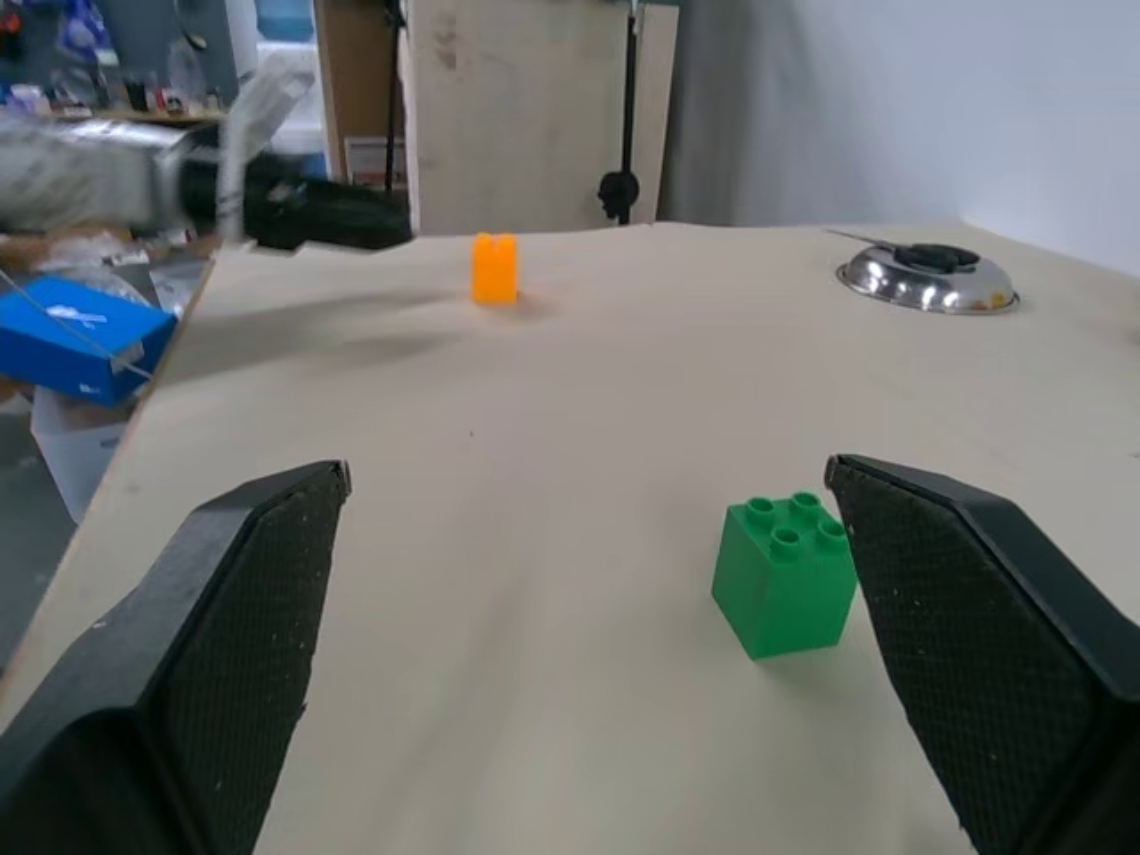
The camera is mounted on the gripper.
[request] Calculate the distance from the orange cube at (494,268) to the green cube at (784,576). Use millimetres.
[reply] 336 mm
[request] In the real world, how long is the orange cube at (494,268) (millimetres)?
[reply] 47 mm
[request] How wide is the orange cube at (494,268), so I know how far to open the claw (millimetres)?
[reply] 32 mm
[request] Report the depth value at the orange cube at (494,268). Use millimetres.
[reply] 488 mm
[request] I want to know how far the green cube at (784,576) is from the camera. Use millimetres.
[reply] 212 mm
